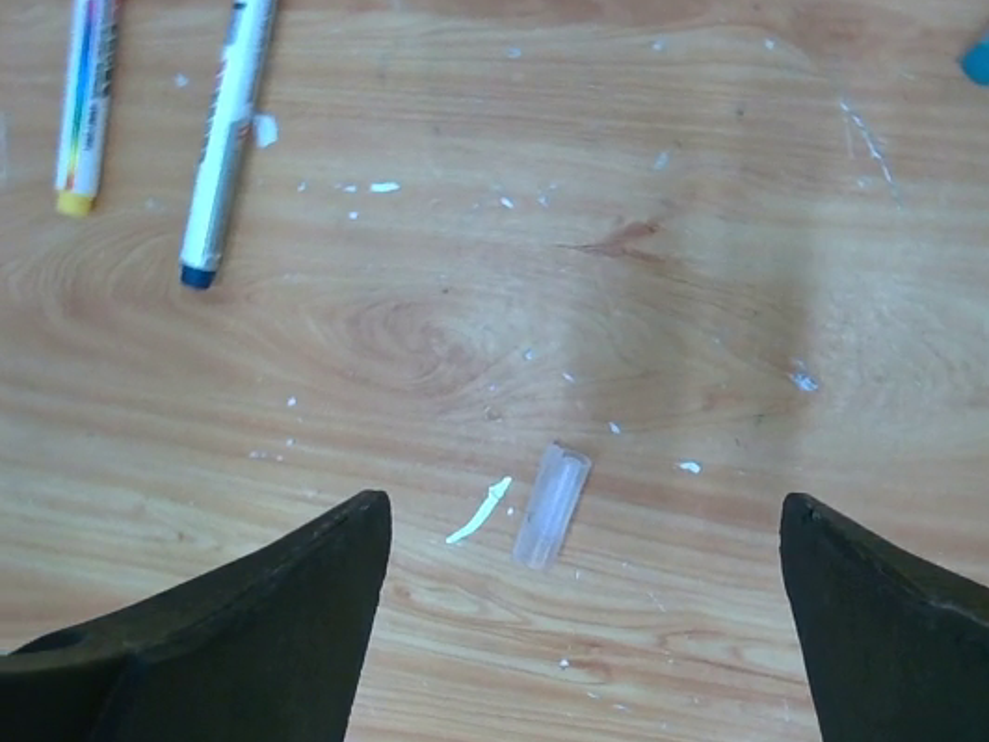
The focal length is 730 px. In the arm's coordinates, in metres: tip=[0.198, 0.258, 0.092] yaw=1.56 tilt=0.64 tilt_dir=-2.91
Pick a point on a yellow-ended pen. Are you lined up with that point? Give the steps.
Yellow-ended pen: at (84, 71)
Going straight down, the gripper lands at: (613, 416)
Gap right in the picture ≈ -0.157 m
Gap up in the picture ≈ 0.101 m
Picture right, in the arm's axes = (cos(yaw), sin(yaw)) = (cos(1.56), sin(1.56)) = (0.011, 1.000)
Picture up, in the arm's axes = (-sin(yaw), cos(yaw)) = (-1.000, 0.011)
Move = gap right · picture right + gap up · picture up = -0.157 · (0.011, 1.000) + 0.101 · (-1.000, 0.011) = (-0.103, -0.156) m
New position = tip + move = (0.198, 0.258) + (-0.103, -0.156) = (0.095, 0.102) m
Distance to move = √((-0.103)² + (-0.156)²) = 0.187 m
Lined up (within 0.02 m)? 0.187 ≥ 0.02, so no
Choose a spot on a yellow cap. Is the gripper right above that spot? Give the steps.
Yellow cap: at (71, 205)
Going straight down, the gripper lands at: (613, 416)
Gap right in the picture ≈ -0.173 m
Gap up in the picture ≈ 0.064 m
Picture right, in the arm's axes = (cos(yaw), sin(yaw)) = (cos(1.56), sin(1.56)) = (0.011, 1.000)
Picture up, in the arm's axes = (-sin(yaw), cos(yaw)) = (-1.000, 0.011)
Move = gap right · picture right + gap up · picture up = -0.173 · (0.011, 1.000) + 0.064 · (-1.000, 0.011) = (-0.066, -0.172) m
New position = tip + move = (0.198, 0.258) + (-0.066, -0.172) = (0.132, 0.086) m
Distance to move = √((-0.066)² + (-0.172)²) = 0.184 m
Lined up (within 0.02 m)? 0.184 ≥ 0.02, so no
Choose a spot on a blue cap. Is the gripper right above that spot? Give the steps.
Blue cap: at (199, 279)
Going straight down, the gripper lands at: (613, 416)
Gap right in the picture ≈ -0.130 m
Gap up in the picture ≈ 0.041 m
Picture right, in the arm's axes = (cos(yaw), sin(yaw)) = (cos(1.56), sin(1.56)) = (0.011, 1.000)
Picture up, in the arm's axes = (-sin(yaw), cos(yaw)) = (-1.000, 0.011)
Move = gap right · picture right + gap up · picture up = -0.130 · (0.011, 1.000) + 0.041 · (-1.000, 0.011) = (-0.042, -0.130) m
New position = tip + move = (0.198, 0.258) + (-0.042, -0.130) = (0.156, 0.128) m
Distance to move = √((-0.042)² + (-0.130)²) = 0.137 m
Lined up (within 0.02 m)? 0.137 ≥ 0.02, so no
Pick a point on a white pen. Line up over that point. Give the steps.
White pen: at (233, 105)
Going straight down, the gripper lands at: (613, 416)
Gap right in the picture ≈ -0.110 m
Gap up in the picture ≈ 0.092 m
Picture right, in the arm's axes = (cos(yaw), sin(yaw)) = (cos(1.56), sin(1.56)) = (0.011, 1.000)
Picture up, in the arm's axes = (-sin(yaw), cos(yaw)) = (-1.000, 0.011)
Move = gap right · picture right + gap up · picture up = -0.110 · (0.011, 1.000) + 0.092 · (-1.000, 0.011) = (-0.093, -0.109) m
New position = tip + move = (0.198, 0.258) + (-0.093, -0.109) = (0.105, 0.149) m
Distance to move = √((-0.093)² + (-0.109)²) = 0.143 m
Lined up already (within 0.02 m)? 0.143 ≥ 0.02, so no
